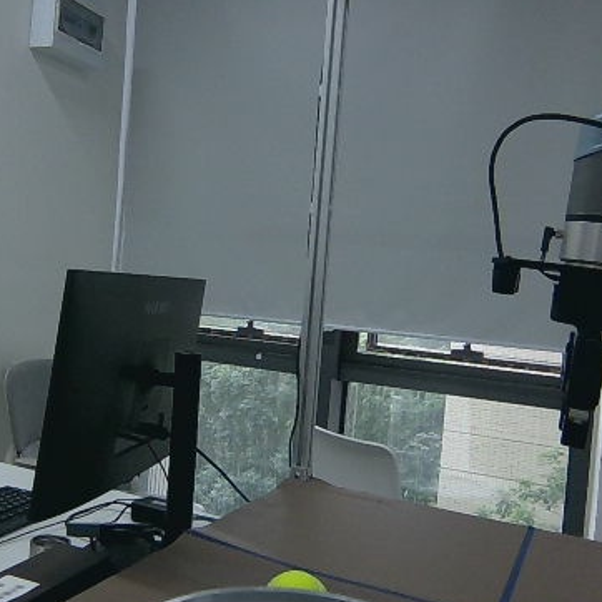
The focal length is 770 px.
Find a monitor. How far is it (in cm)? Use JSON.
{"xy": [122, 398], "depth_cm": 111.0}
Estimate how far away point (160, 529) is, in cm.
119.8
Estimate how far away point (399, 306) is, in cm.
250.2
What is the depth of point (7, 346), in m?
2.449
